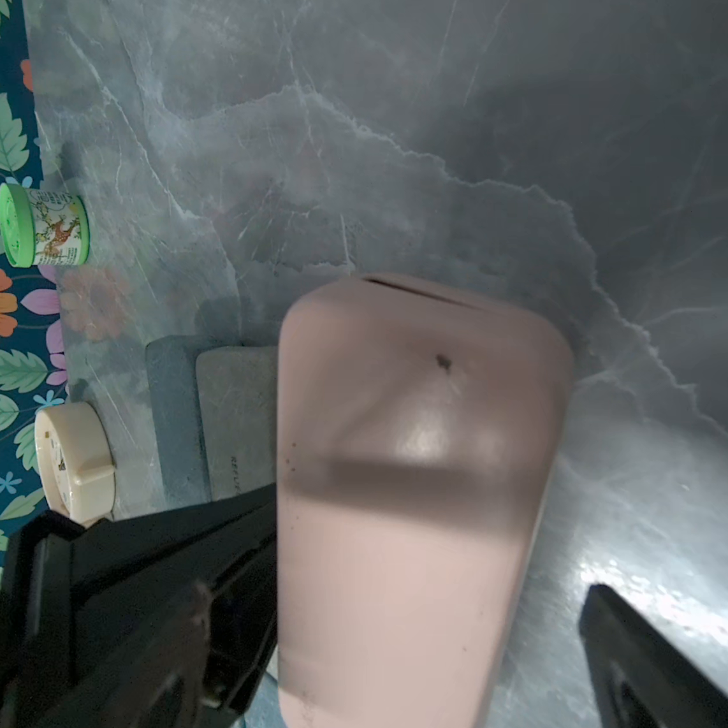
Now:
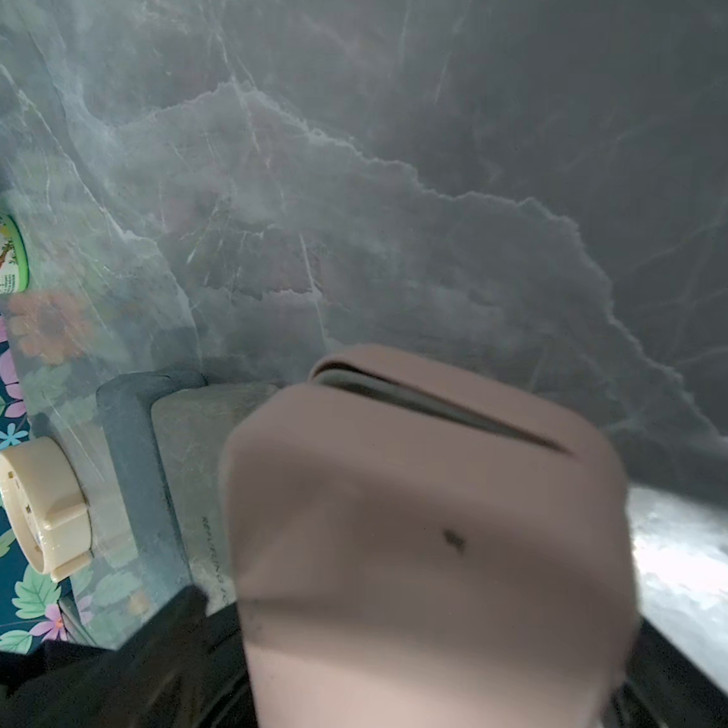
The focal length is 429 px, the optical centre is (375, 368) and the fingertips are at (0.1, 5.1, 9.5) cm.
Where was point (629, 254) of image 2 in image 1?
[610, 231]
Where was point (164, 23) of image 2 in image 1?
[242, 35]
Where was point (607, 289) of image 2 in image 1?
[593, 260]
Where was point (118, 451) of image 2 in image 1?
[160, 401]
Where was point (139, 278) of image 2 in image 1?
[193, 253]
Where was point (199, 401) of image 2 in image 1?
[241, 352]
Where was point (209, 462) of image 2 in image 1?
[243, 405]
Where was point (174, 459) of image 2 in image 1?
[212, 405]
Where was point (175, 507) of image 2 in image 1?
[207, 450]
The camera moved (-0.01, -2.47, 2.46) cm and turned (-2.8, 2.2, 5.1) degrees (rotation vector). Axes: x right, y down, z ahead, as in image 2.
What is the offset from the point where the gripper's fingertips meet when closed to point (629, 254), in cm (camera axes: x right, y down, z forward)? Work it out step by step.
Match in image 1: (610, 231)
Lens distortion: small
Without the rotation = (610, 231) rotated by (2.8, -2.2, -5.1) degrees = (579, 191)
Disparity in y = 191 − 254 = -63 px
Pixels from centre = 191 − 368 = -177 px
Depth = (focal length × move down − pixels from centre × move ahead) ÷ disparity = (429 × (-2.47) − (-177) × 2.46) ÷ (-63) = (-1059.63 − (-435.42)) ÷ (-63) = -624.21 ÷ (-63) = 9.9 cm
Right of the camera = (x − centre x) × depth ÷ focal length = (629 − 375) × 9.9 ÷ 429 = 5.9 cm
Down from the camera = (y − centre y) × depth ÷ focal length = (254 − 368) × 9.9 ÷ 429 = -2.6 cm
Offset = (right, down, depth) − fingertips = (5.9, -2.6, 9.9) − (0.1, 5.1, 9.5) = (5.8, -7.7, 0.4) cm
Would closing now pinch that exact spot? no
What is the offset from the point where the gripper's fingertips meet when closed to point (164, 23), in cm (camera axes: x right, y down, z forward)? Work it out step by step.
Match in image 1: (242, 35)
Lens distortion: small, but non-square pixels can throw off triangulation
Depth ≈ 19.3 cm
Right of the camera ≈ -9.6 cm
Down from the camera ≈ -14.5 cm
Offset = (right, down, depth) − fingertips = (-9.6, -14.5, 19.3) − (0.1, 5.1, 9.5) = (-9.7, -19.6, 9.8) cm
Would closing now pinch that exact spot? no
